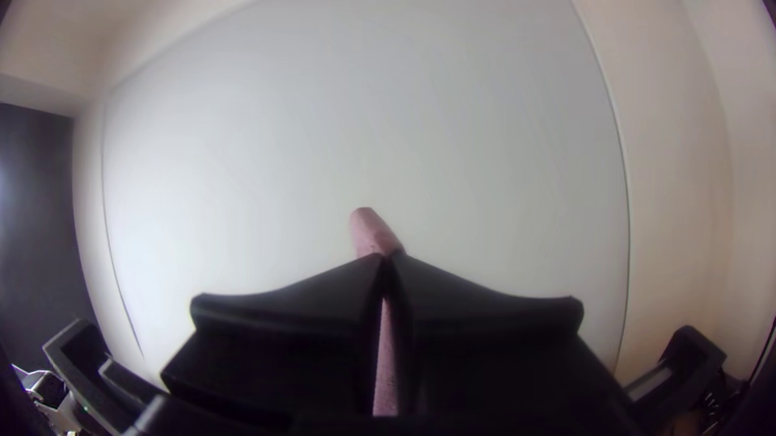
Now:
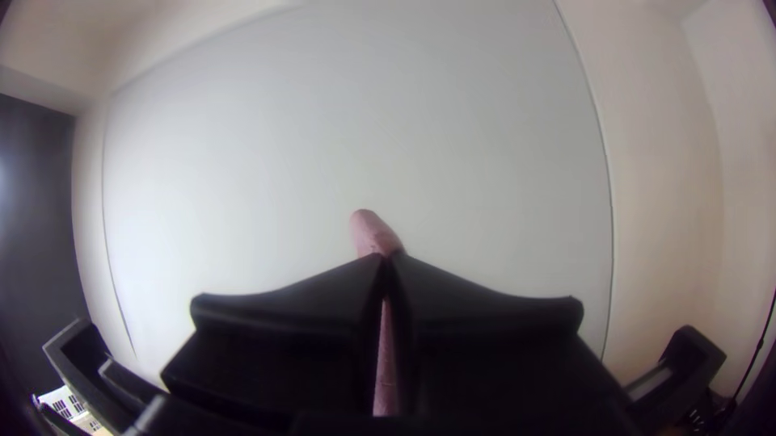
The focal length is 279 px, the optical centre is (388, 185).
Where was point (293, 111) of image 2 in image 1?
[294, 89]
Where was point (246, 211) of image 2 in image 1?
[248, 197]
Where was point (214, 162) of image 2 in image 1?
[214, 148]
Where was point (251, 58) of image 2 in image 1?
[250, 41]
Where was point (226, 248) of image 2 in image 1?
[229, 236]
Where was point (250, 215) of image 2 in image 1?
[253, 200]
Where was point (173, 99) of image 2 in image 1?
[171, 89]
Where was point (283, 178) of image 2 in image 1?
[286, 158]
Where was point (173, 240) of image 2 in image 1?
[175, 232]
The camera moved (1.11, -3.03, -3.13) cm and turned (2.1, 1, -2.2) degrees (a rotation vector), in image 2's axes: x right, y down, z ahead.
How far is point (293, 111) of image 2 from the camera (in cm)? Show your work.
Same point in image 1: (294, 89)
Lens distortion: too large to triangulate
Estimated depth ≈ 65.5 cm
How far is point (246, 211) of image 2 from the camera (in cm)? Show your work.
Same point in image 1: (248, 197)
Lens distortion: too large to triangulate
Estimated depth ≈ 64.8 cm
